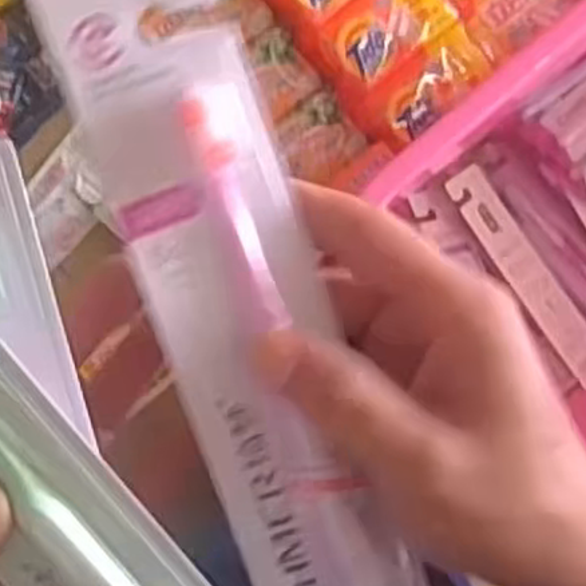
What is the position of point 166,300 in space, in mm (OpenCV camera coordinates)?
(-37, 2, 285)

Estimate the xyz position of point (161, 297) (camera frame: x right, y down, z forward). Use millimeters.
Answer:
(-39, 1, 284)

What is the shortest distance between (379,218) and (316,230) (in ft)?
0.065

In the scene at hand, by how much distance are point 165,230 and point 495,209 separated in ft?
2.305

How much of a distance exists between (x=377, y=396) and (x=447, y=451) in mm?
23

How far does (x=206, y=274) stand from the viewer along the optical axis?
289 mm

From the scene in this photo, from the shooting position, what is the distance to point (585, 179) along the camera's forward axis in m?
0.924

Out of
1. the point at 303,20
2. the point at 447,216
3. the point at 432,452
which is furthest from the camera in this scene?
the point at 447,216

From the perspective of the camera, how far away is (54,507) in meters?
0.231

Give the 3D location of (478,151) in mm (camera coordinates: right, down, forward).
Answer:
(181, -138, 959)

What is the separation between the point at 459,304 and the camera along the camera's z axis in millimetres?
274

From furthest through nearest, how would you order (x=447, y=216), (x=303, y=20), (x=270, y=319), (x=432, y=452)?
(x=447, y=216)
(x=303, y=20)
(x=270, y=319)
(x=432, y=452)

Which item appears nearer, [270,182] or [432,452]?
[432,452]

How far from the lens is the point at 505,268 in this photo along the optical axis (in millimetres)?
944

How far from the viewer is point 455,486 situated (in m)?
0.262

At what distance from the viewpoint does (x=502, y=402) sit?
0.266m

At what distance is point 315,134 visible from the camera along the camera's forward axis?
32.46 inches

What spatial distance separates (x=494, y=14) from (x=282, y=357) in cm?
63.8

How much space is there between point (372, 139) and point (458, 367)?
0.577 meters

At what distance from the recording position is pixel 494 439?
263mm

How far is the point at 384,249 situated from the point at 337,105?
55.9 cm

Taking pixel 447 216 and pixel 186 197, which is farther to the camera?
pixel 447 216
